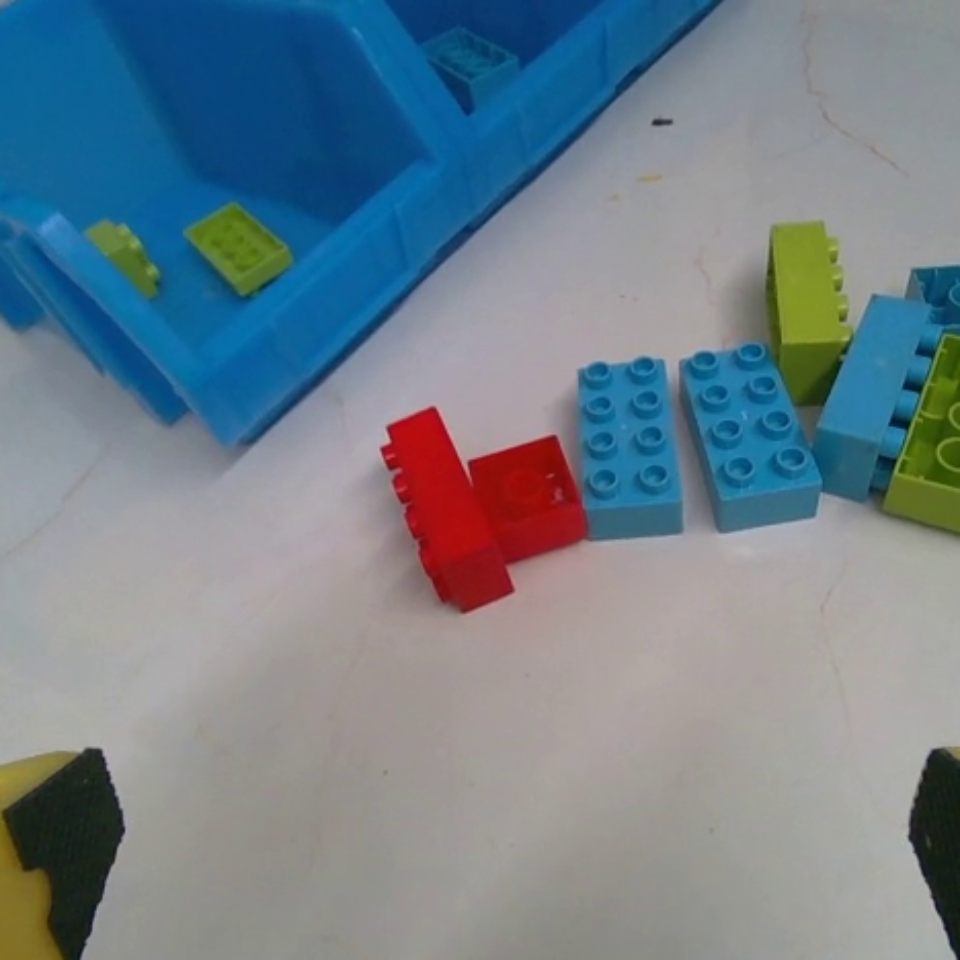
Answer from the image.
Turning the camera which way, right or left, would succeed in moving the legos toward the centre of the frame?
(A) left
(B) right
(B)
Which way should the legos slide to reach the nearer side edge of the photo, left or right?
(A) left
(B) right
(B)
